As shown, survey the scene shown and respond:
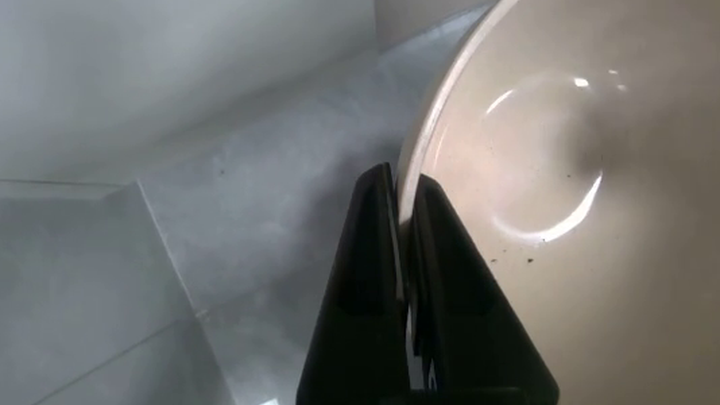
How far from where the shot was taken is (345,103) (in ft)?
2.298

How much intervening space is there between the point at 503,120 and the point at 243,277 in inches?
24.22

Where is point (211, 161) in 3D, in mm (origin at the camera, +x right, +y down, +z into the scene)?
(-236, -65, 698)

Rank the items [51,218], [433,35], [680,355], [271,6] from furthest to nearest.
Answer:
[433,35], [51,218], [271,6], [680,355]

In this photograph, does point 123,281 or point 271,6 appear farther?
point 123,281

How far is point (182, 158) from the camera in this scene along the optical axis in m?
0.668

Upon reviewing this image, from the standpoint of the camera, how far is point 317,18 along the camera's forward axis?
16.08 inches

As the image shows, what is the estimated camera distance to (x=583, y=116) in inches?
6.87

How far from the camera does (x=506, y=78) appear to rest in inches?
6.33

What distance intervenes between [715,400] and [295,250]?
0.610 metres

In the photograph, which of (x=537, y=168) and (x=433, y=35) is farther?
(x=433, y=35)

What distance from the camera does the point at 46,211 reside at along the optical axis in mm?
512

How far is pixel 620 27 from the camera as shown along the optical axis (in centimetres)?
15.1

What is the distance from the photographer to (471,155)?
168mm

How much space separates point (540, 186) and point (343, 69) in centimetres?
45.9

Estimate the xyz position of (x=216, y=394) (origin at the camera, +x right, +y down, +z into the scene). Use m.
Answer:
(-0.227, 0.305, 0.693)

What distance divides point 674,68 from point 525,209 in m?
0.074

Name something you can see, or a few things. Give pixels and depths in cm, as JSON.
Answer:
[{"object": "bowl", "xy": [583, 199], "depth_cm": 18.4}]
